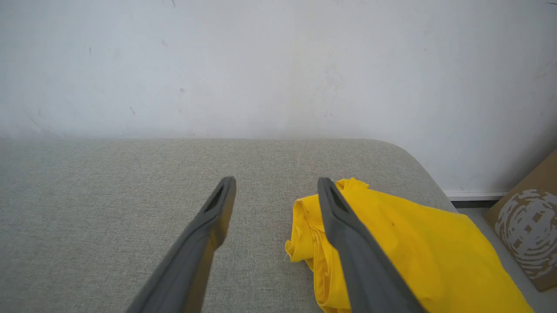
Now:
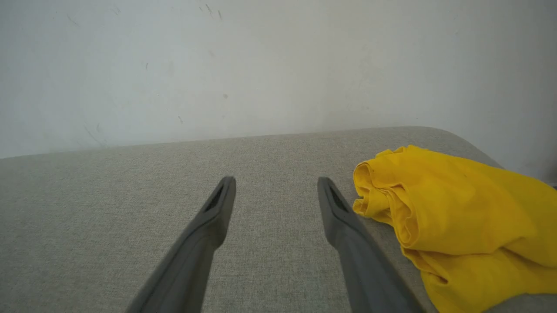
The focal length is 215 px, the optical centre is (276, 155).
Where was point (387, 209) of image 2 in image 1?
[311, 259]
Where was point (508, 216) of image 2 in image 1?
[422, 272]
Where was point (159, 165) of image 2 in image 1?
[97, 174]
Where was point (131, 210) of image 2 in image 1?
[57, 234]
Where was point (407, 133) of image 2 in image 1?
[362, 150]
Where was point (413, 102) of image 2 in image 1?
[375, 113]
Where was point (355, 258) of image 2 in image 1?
on the gripper
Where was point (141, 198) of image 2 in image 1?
[70, 218]
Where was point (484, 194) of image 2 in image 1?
[406, 246]
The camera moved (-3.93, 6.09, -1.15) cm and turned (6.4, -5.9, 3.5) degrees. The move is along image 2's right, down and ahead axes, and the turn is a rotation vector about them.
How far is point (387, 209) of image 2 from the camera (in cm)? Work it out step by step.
In image 1: (311, 259)
Lens distortion: small
Without the rotation = (311, 259) rotated by (-6.4, 5.9, -3.5) degrees = (345, 290)
Parallax in y = 290 - 209 = 81 px
Pixels from centre = 290 - 155 = 135 px
Depth = (focal length * move down - pixels from centre * move ahead) / parallax = (215 * 6.09 - 135 * (-1.15)) / 81 = (1309.35 - (-155.25)) / 81 = 1464.6 / 81 = 18.1 cm
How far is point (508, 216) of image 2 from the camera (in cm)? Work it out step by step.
In image 1: (422, 272)
Lens distortion: too large to triangulate
Depth ~ 16.5 cm
